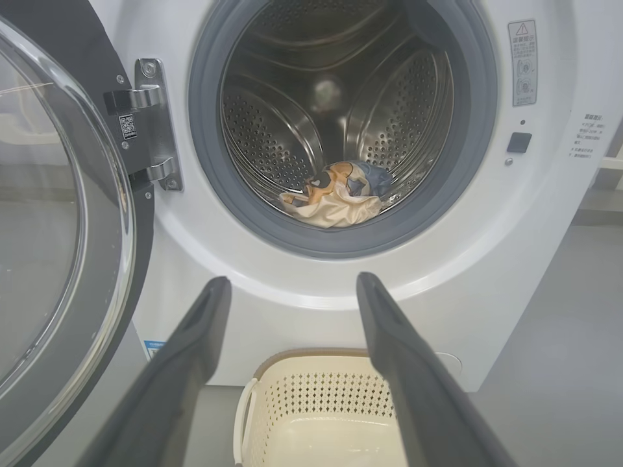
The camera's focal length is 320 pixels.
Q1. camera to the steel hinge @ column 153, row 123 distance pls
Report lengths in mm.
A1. Approximately 339 mm.

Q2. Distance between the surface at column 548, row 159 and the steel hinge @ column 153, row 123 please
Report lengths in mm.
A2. Approximately 439 mm.

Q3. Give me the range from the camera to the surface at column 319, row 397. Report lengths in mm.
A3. Approximately 531 mm.

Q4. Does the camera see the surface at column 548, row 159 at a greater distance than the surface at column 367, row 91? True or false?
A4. False.

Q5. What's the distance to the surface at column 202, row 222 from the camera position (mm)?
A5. Approximately 412 mm.

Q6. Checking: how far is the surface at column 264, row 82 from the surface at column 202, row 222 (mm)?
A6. Approximately 390 mm.

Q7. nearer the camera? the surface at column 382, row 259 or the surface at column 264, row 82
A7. The surface at column 382, row 259.

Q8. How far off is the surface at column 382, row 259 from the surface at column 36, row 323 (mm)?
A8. Approximately 381 mm.

